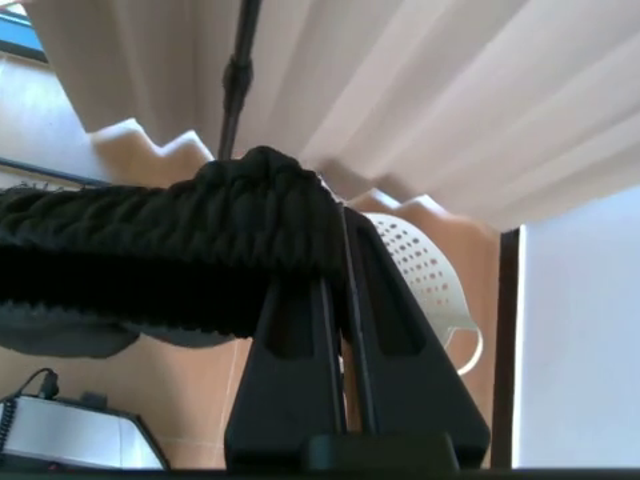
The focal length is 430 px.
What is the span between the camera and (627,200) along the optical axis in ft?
3.69

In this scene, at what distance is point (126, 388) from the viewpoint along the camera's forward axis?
1.11 meters

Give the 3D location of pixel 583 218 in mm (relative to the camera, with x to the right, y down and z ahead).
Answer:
(733, -62, 1245)

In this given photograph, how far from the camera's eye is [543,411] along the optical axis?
125.7 centimetres

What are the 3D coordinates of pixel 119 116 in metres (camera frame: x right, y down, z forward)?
(-0.564, -0.346, 1.178)

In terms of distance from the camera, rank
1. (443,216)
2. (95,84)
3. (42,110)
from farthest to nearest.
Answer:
(443,216) > (42,110) > (95,84)

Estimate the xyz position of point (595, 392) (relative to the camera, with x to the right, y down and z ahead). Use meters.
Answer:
(0.688, 0.383, 1.116)

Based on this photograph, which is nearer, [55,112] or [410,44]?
[410,44]

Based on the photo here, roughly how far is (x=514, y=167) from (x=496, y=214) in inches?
13.01

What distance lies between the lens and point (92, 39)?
0.87 m

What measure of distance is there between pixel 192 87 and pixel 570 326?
1.19 meters

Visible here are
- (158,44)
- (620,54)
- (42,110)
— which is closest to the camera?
(620,54)

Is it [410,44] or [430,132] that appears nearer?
[410,44]

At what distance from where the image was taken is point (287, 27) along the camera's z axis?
2.634 feet

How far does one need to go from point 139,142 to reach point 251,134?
358mm

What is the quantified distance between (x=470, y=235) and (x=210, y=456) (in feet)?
3.55

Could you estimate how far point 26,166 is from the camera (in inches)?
45.34

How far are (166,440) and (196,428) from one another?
0.08m

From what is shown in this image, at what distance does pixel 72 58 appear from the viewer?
0.90m

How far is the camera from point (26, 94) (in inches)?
47.33

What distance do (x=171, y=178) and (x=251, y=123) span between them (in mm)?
319

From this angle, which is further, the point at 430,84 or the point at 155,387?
the point at 155,387

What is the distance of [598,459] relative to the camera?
42.41 inches
